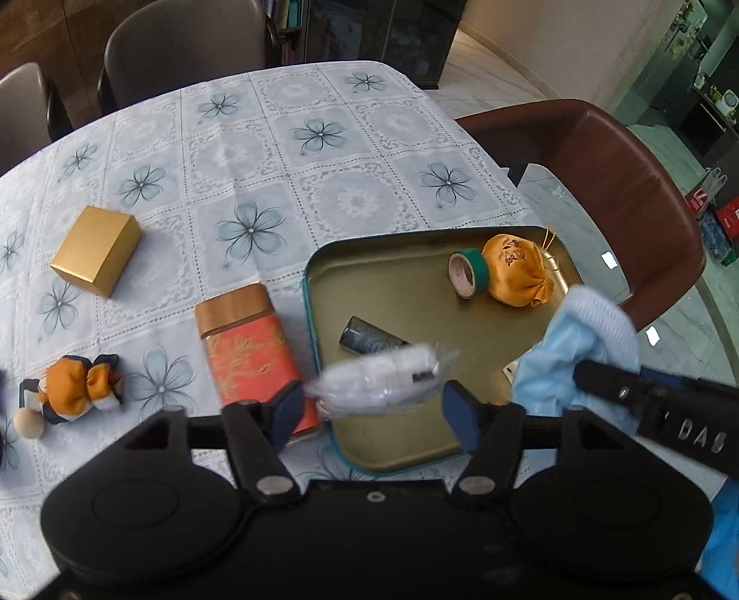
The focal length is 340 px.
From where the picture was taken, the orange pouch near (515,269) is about 0.329 metres away.
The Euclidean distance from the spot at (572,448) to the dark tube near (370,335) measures 0.231 metres.
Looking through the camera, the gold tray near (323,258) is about 0.323 metres away.
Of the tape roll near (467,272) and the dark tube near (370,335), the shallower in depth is the dark tube.
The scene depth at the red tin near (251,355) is 0.232 metres.
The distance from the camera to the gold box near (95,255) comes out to 0.265 metres.
